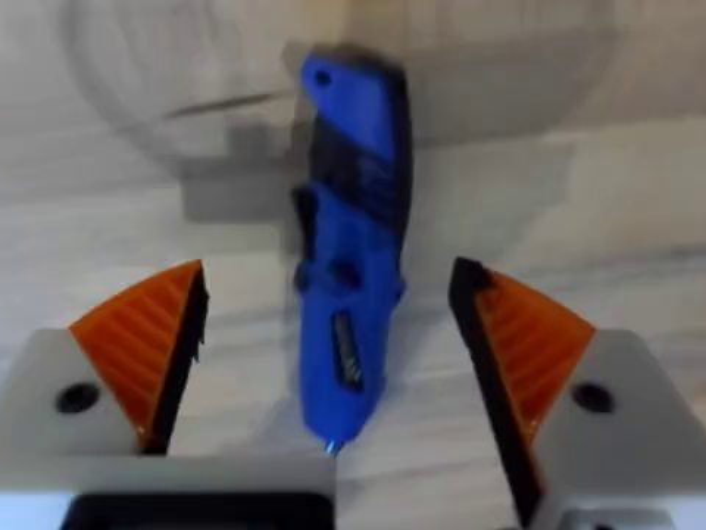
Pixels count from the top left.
viewer distance to the screwdriver at pixel (x=347, y=251):
241 millimetres.
depth to point (x=234, y=367):
315 millimetres.
measured depth of point (x=441, y=97):
251 millimetres.
